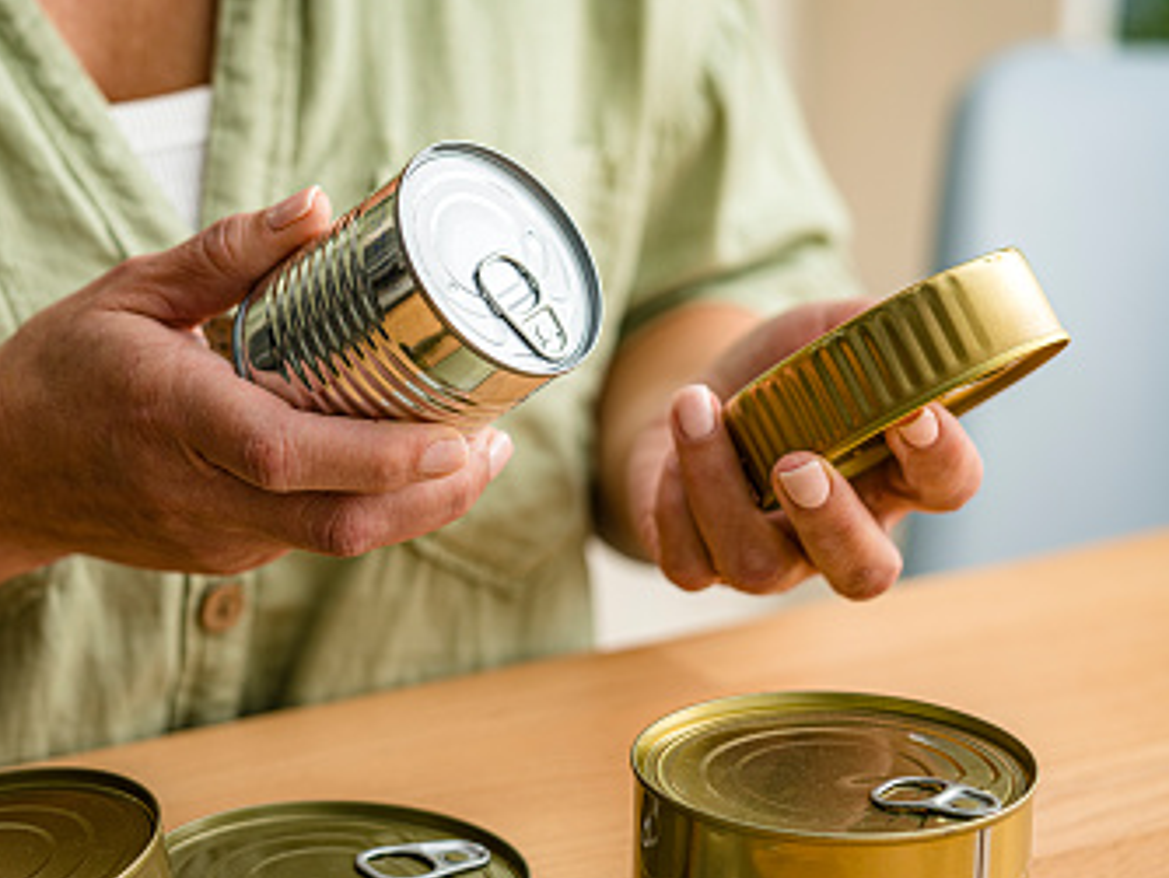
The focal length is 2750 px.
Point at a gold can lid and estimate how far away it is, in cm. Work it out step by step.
Pixel: (834, 767)
Opposite edges: (635, 757), (1034, 774)
Apparent size = √((1034 − 635)² + (774 − 757)²) = 399 px
True size ≈ 10.0 cm
Distance from the camera = focal length × true size / apparent size = 2750 × 10.0 / 399 = 68.9 cm
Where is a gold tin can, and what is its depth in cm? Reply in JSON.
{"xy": [838, 876], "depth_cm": 63.8}
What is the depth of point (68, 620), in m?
0.94
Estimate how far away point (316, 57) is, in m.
0.95
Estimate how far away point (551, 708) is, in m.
0.90
